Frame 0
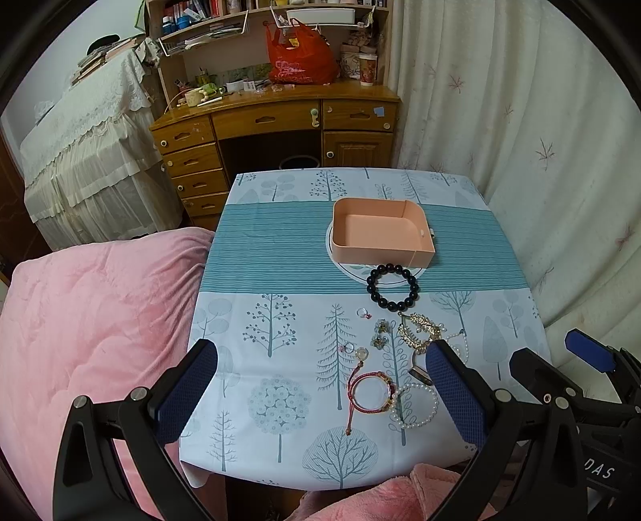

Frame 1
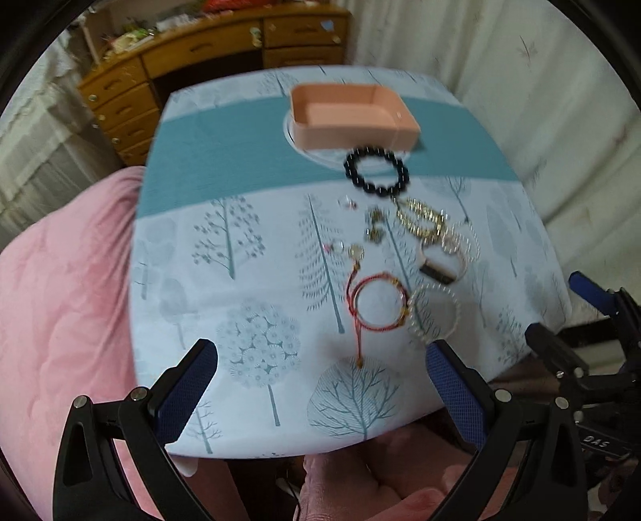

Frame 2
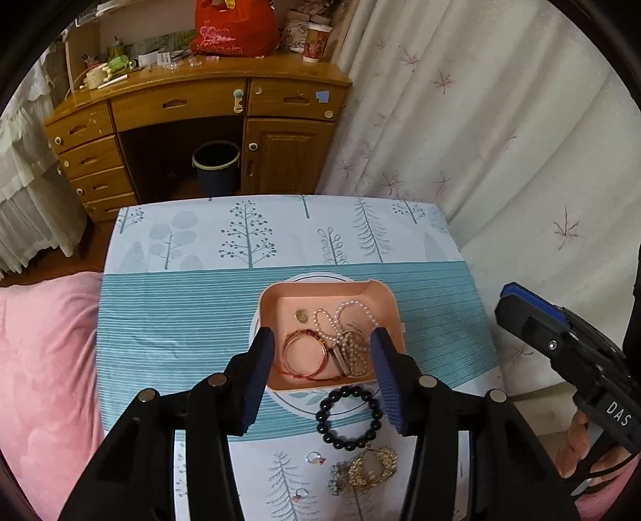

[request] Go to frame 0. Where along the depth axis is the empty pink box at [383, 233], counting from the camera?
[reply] Estimated at 46.7 centimeters.
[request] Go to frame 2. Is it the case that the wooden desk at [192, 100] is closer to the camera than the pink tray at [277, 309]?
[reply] No
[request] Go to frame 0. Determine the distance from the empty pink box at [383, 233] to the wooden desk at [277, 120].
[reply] Roughly 80.2 centimeters.
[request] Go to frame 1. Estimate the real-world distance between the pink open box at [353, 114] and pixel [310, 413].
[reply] About 42.6 centimeters, straight-line.
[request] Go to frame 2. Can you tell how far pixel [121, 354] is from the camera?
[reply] About 23.4 centimeters.
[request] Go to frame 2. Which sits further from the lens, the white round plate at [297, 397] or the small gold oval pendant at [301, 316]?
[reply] The small gold oval pendant.
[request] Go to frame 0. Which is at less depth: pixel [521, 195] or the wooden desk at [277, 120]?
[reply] Pixel [521, 195] is the nearer one.
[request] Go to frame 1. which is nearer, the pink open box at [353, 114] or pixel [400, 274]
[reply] That would be pixel [400, 274].
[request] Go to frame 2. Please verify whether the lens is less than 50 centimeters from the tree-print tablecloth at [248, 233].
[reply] Yes
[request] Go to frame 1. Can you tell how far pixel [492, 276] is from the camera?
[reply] Pixel [492, 276] sits about 26.9 centimeters away.
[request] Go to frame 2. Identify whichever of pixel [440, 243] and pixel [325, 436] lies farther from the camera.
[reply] I'd go with pixel [440, 243].
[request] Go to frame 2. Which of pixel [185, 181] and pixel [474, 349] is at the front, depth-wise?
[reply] Pixel [474, 349] is nearer the lens.
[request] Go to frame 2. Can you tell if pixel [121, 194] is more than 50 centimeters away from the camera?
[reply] Yes
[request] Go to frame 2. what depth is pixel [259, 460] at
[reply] Roughly 22.6 centimeters from the viewpoint.
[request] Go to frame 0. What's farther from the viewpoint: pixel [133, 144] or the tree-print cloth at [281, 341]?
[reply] The more distant is pixel [133, 144].
